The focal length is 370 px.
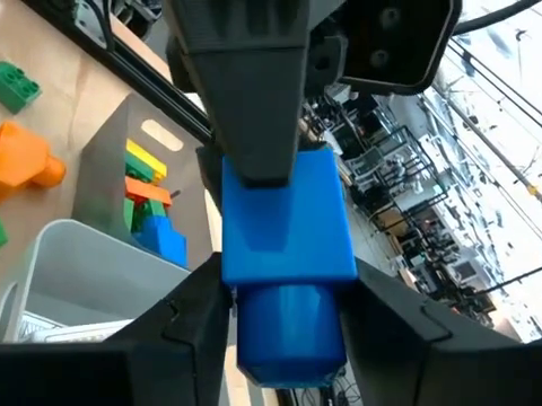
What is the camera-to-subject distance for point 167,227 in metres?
0.32

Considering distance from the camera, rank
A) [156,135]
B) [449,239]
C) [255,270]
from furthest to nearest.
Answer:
[449,239] > [156,135] > [255,270]

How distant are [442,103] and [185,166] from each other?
480.8cm

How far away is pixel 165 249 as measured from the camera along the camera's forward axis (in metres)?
0.30

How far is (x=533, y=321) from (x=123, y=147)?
456.1 cm

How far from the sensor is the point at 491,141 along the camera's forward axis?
4.17 metres

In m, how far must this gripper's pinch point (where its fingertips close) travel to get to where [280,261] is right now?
0.03

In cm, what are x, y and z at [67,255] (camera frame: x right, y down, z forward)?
(-13.3, 3.4, 22.8)

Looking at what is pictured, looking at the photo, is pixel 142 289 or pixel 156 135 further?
pixel 156 135

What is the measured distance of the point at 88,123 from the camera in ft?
1.33

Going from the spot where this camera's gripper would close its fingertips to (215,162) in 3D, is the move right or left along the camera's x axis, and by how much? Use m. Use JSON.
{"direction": "left", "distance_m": 0.025}

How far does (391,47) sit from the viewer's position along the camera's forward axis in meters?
0.17

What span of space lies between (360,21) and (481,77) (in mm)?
4776

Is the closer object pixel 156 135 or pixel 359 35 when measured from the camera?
pixel 359 35

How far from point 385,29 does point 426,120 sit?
482.7 cm

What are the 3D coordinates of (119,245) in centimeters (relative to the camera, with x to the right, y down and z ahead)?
(-10.2, 2.8, 23.7)

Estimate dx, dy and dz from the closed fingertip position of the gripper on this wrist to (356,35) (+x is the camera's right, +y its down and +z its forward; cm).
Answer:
(3.5, -9.4, 5.7)

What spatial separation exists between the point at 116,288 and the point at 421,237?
459.9 cm

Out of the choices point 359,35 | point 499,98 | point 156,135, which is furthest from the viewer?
point 499,98

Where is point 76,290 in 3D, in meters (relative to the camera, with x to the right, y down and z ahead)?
(-0.143, 0.064, 0.257)

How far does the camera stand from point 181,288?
78mm

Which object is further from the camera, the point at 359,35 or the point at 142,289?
the point at 142,289

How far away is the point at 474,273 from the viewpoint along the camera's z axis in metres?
4.17

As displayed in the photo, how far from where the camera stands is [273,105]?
0.273ft

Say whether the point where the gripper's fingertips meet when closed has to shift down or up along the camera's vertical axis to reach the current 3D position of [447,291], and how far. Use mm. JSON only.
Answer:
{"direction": "down", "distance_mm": 613}

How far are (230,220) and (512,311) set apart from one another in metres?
4.66

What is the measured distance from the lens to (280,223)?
0.289ft
